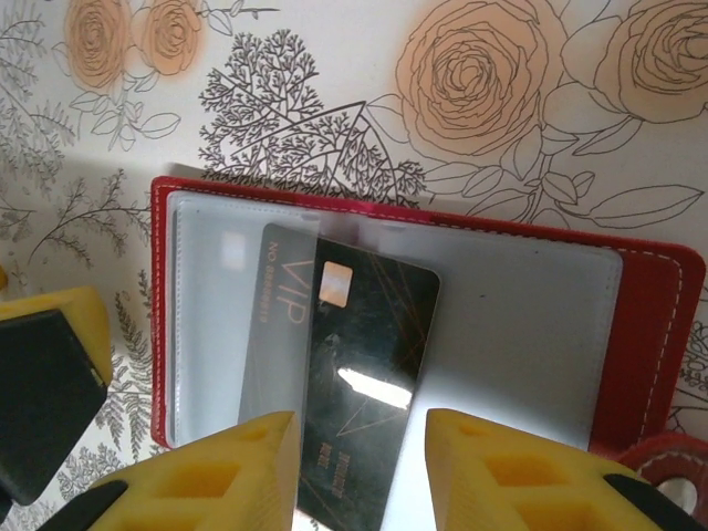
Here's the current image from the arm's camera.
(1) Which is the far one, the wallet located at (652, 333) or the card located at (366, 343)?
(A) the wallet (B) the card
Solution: (B)
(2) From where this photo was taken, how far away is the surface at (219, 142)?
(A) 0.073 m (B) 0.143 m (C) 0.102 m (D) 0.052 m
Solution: (B)
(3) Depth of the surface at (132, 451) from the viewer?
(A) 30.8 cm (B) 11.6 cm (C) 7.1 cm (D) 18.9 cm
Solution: (D)
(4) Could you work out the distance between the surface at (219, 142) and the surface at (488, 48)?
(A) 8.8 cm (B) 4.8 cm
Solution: (A)
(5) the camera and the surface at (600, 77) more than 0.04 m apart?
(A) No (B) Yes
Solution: (B)
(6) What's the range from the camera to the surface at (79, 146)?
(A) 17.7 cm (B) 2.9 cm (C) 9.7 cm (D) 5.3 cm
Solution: (A)
